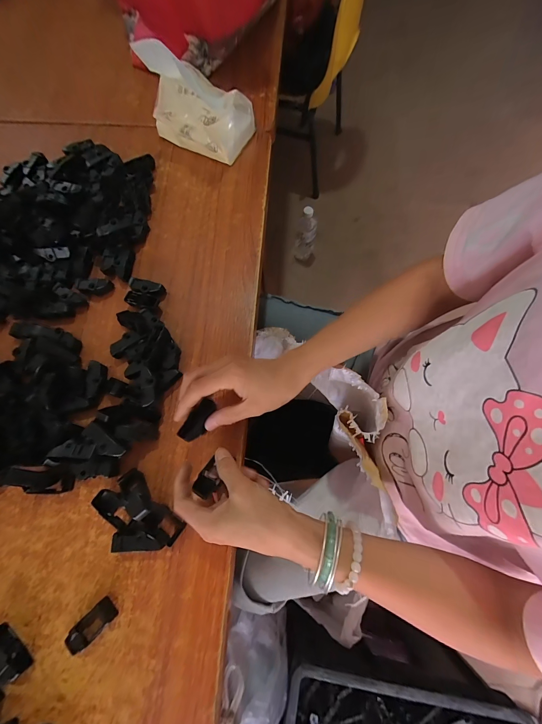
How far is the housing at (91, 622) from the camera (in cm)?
28.1
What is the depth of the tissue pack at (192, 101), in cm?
40.9
